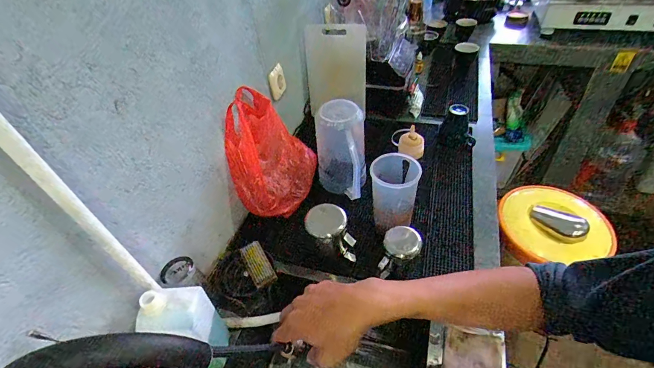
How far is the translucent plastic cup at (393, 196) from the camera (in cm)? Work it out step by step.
Edges: (388, 153), (388, 229)
Real size ≈ 16.6 cm
Size in pixels = 229 - 153 = 76 px
Focal length ≈ 340 px
Depth = focal length × real size / size in pixels = 340 × 16.6 / 76 = 74.3 cm
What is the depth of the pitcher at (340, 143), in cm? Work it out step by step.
Edges: (348, 99), (351, 199)
Real size ≈ 25.3 cm
Size in pixels = √((351 - 348)² + (199 - 99)²) = 100 px
Depth = focal length × real size / size in pixels = 340 × 25.3 / 100 = 86.0 cm
